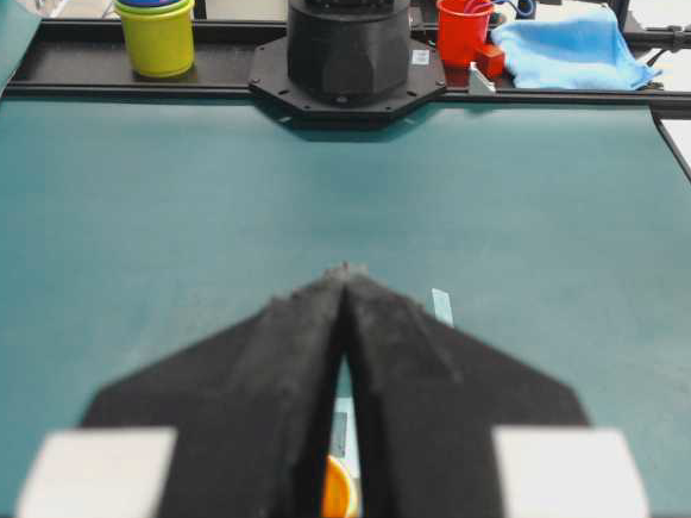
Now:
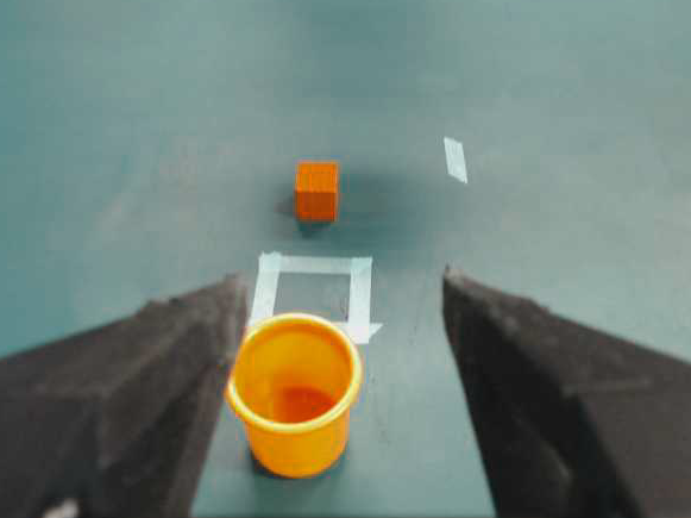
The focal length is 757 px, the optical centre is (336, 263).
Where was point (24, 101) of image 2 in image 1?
[51, 251]
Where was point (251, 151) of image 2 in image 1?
[256, 299]
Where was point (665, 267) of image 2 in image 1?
[634, 407]
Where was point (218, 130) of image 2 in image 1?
[226, 279]
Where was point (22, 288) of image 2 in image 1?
[42, 420]
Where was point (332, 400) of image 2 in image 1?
out of view
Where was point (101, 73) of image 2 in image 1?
[122, 227]
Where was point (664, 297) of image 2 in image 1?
[633, 434]
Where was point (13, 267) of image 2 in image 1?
[35, 400]
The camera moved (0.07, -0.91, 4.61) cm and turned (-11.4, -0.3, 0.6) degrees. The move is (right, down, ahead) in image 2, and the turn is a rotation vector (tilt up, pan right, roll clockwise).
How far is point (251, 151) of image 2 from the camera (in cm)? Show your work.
Same point in image 1: (256, 299)
Lens distortion: small
Without the rotation = (256, 299) rotated by (11.4, 0.3, -0.6) degrees = (259, 148)
Disparity in x = 259 - 251 = 8 px, too small to triangulate
Estimated depth ~ 51.1 cm
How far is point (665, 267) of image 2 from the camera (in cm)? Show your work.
Same point in image 1: (634, 407)
Lens distortion: small
Without the rotation = (634, 407) rotated by (11.4, 0.3, -0.6) degrees = (634, 252)
Disparity in x = 634 - 665 = -31 px
Pixels from centre = 634 - 336 = 298 px
Depth = (focal length * move right - pixels from centre * move ahead) / disparity = (757 * 0.07 - 298 * 4.61) / (-31) = (52.99 - 1373.78) / (-31) = -1320.79 / (-31) = 42.6 cm
